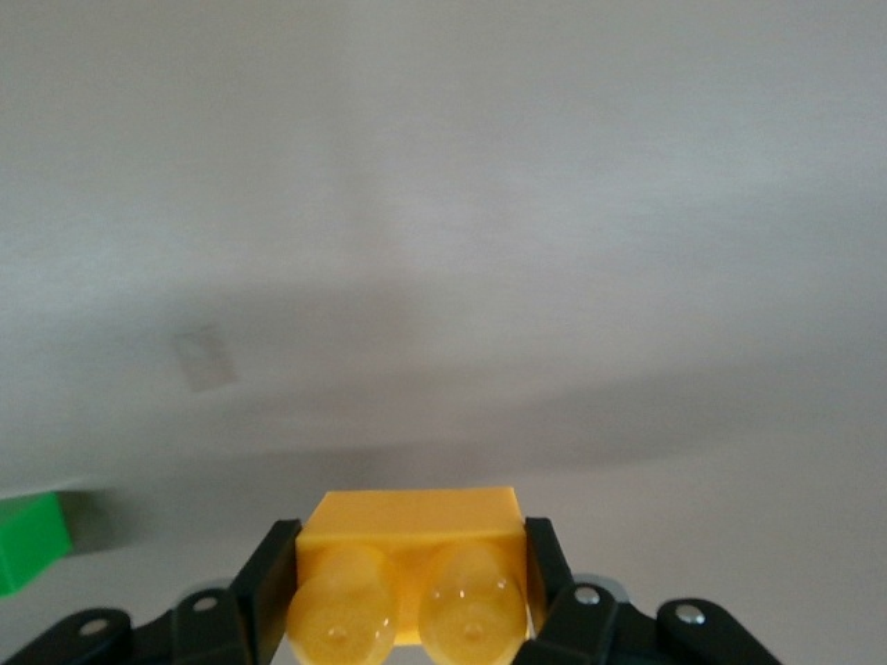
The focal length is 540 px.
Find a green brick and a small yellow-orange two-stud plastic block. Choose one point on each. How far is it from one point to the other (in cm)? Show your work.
Green brick: pixel (35, 539), depth ≈ 24.6 cm
Small yellow-orange two-stud plastic block: pixel (413, 567), depth ≈ 13.9 cm
Difference across the image ≈ 18.4 cm
Depth difference = 24.6 - 13.9 = 10.7 cm
Straight-line distance = sqrt(difference across the image^2 + depth difference^2) = sqrt(18.4^2 + 10.7^2) = 21.3 cm
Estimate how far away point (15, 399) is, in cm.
25.0
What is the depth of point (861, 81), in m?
0.248
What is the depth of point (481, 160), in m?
0.244
